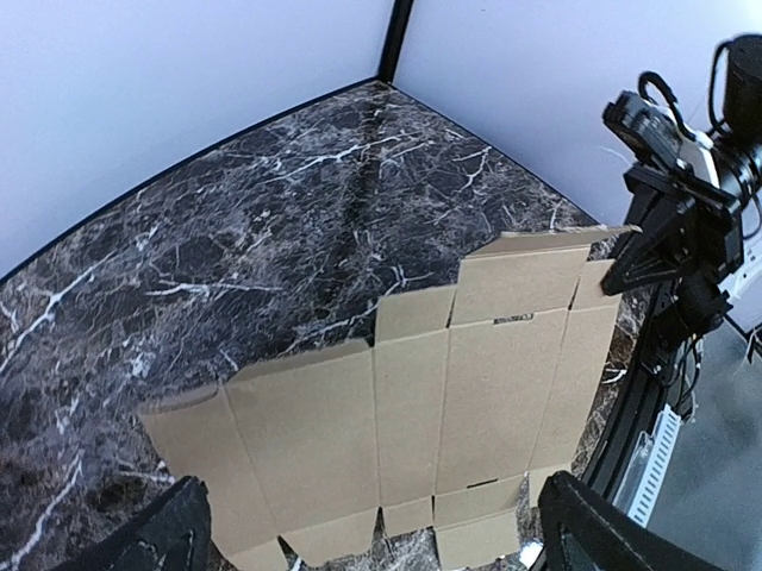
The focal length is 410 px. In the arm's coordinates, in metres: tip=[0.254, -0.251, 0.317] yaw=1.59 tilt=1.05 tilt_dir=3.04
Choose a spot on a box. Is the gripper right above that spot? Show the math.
Box: at (424, 425)
Spot straight below the gripper: (317, 529)
Offset right in the picture ≈ 0.067 m
Offset up in the picture ≈ 0.072 m
Picture right, in the arm's axes = (cos(yaw), sin(yaw)) = (cos(1.59), sin(1.59)) = (-0.019, 1.000)
Picture up, in the arm's axes = (-sin(yaw), cos(yaw)) = (-1.000, -0.019)
Move = offset right × picture right + offset up × picture up = 0.067 × (-0.019, 1.000) + 0.072 × (-1.000, -0.019) = (-0.073, 0.066) m
New position = tip + move = (0.254, -0.251) + (-0.073, 0.066) = (0.181, -0.185) m
Length of the move = √((-0.073)² + 0.066²) = 0.098 m
Lined up (within 0.02 m)? 0.098 ≥ 0.02, so no
